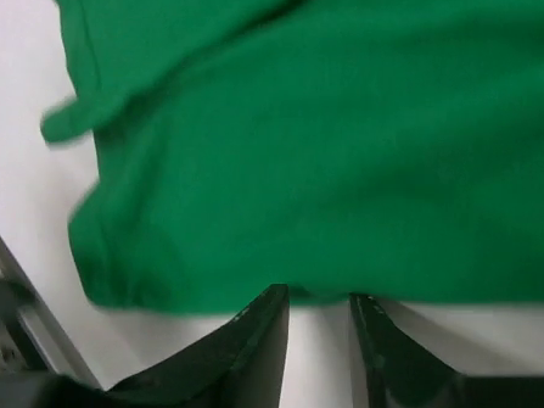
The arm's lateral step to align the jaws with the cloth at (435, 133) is 0.030 meters to the right.
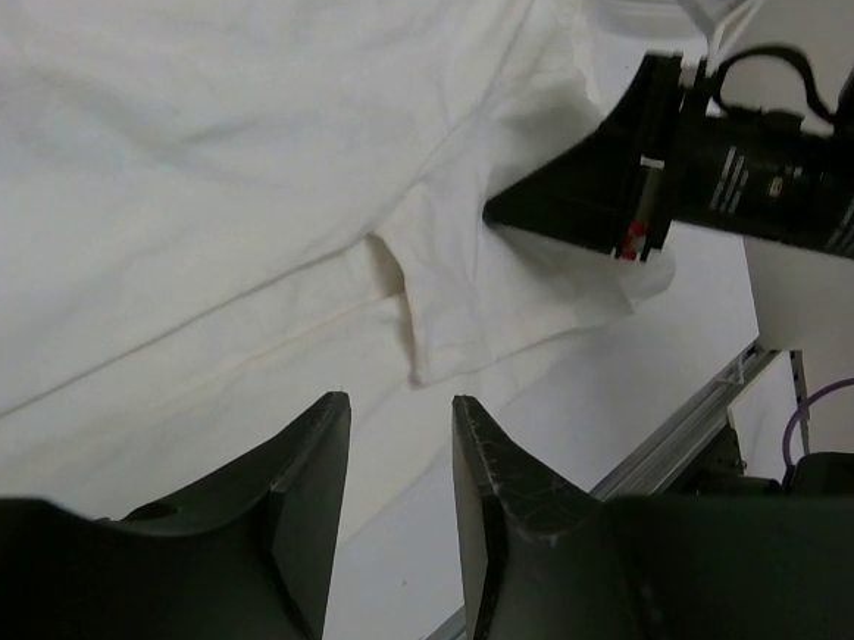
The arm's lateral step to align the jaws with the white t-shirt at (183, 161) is 0.091 meters to the left.
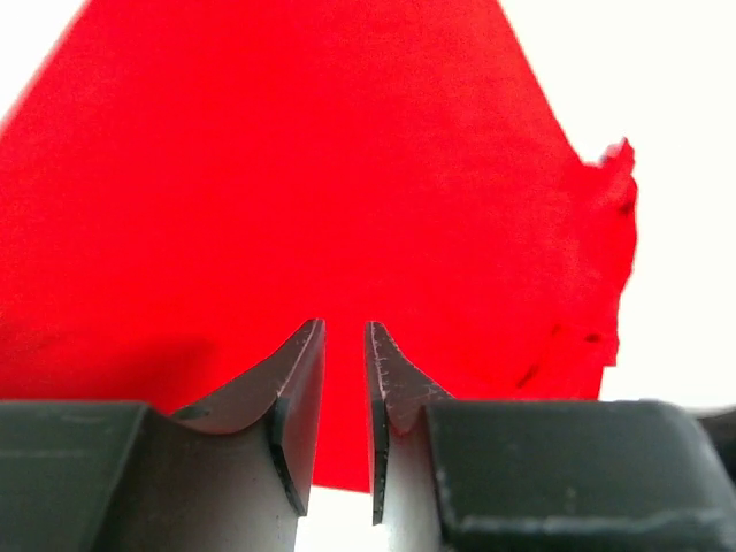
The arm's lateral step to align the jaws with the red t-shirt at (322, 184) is 0.014 meters to the left.
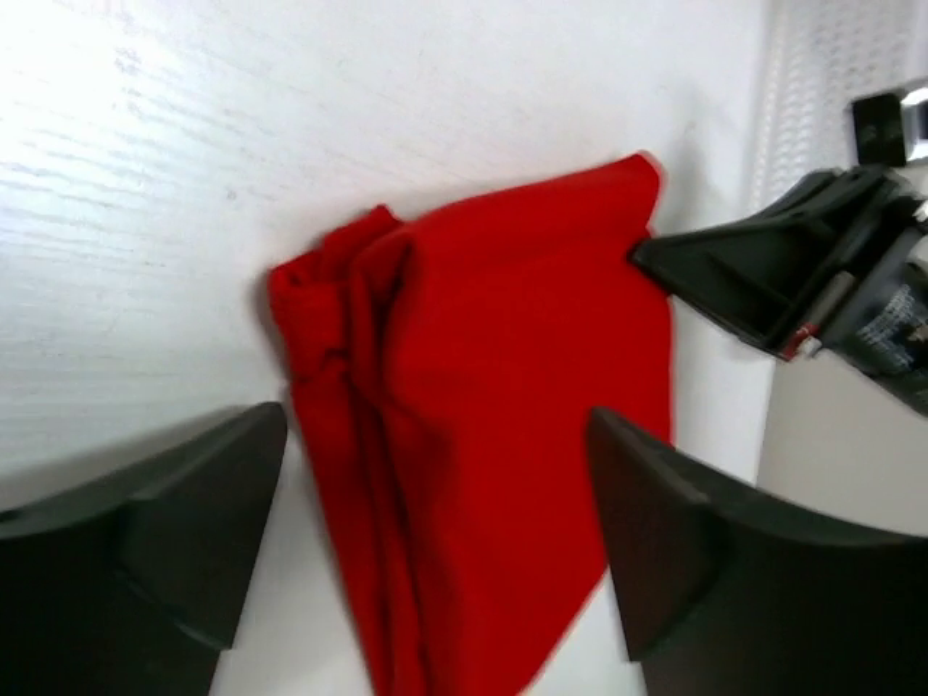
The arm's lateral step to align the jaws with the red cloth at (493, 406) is 0.020 meters to the right.
